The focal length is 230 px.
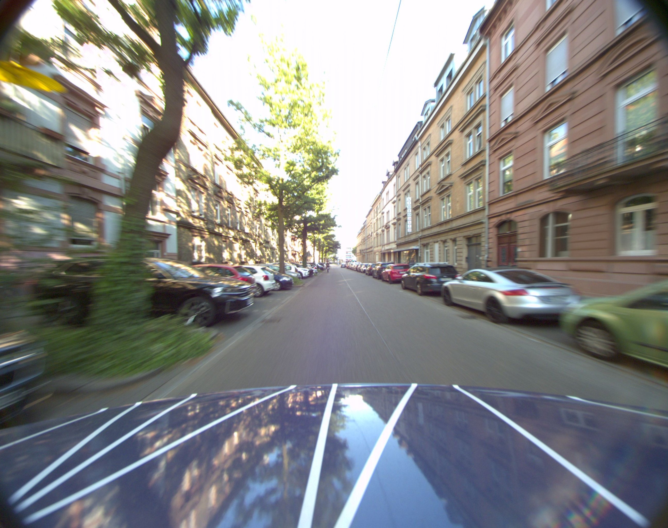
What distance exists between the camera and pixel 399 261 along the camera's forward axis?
3490 centimetres

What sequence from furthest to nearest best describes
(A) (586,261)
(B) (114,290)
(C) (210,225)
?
(C) (210,225) > (A) (586,261) > (B) (114,290)

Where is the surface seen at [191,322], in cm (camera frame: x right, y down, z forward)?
(-331, 128, 538)

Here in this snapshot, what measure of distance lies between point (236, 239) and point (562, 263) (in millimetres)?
25293

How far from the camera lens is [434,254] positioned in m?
22.0

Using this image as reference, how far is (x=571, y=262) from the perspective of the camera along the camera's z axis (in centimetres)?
919

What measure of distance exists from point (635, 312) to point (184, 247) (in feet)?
64.8

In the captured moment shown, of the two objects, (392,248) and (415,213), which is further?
(392,248)

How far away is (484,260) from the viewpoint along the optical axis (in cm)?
1444

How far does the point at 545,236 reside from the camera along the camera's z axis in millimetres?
10901

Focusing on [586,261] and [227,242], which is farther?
[227,242]

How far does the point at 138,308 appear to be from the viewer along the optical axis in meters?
4.01

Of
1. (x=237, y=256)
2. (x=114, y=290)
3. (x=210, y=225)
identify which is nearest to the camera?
(x=114, y=290)

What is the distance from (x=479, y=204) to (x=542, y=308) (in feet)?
42.3

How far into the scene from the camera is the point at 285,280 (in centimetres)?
1346

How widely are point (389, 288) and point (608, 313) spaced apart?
1153 centimetres

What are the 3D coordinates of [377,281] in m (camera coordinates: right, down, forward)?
(3.67, 1.29, 20.43)

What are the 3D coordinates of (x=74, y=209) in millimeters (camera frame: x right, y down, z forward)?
(-10790, -2351, 9709)

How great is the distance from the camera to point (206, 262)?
1912 centimetres

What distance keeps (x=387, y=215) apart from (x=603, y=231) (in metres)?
34.2

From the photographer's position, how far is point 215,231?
20832mm

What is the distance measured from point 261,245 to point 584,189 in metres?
31.5

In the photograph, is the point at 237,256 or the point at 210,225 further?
the point at 237,256
